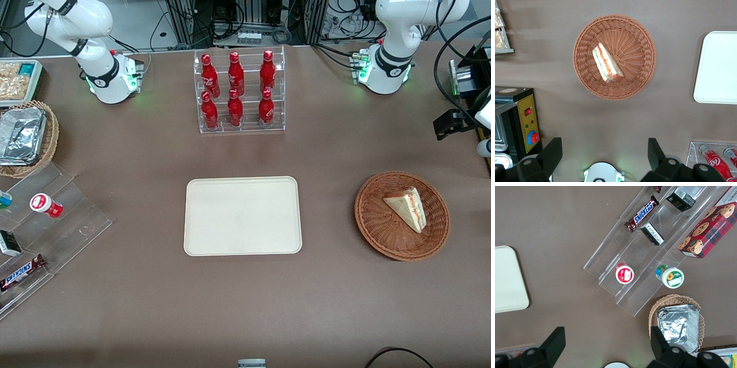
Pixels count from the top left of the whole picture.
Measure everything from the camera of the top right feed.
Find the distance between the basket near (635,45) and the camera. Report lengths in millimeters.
535 mm.

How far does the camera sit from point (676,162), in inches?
4.0 in.

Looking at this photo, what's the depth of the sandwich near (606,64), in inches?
18.7 in.

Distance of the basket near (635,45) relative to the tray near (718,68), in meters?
0.324 m.

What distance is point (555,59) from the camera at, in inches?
23.0 in.

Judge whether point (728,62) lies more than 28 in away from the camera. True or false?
False.

